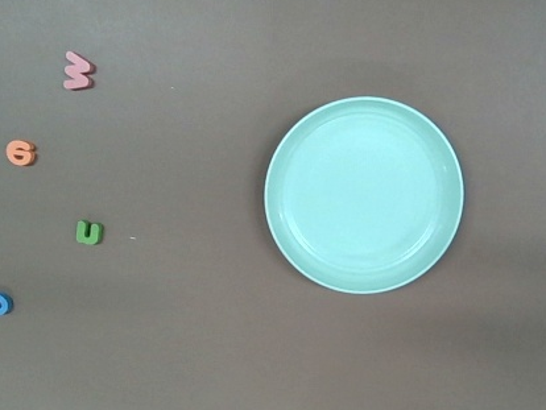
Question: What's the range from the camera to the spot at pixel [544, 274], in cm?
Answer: 52 cm

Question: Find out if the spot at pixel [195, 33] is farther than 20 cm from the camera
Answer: yes

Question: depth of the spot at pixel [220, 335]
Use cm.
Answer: 57 cm

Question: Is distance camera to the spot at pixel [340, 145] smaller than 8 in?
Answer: no

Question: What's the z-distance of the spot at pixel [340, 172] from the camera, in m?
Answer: 0.52 m

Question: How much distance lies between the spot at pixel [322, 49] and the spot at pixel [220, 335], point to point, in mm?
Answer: 324 mm

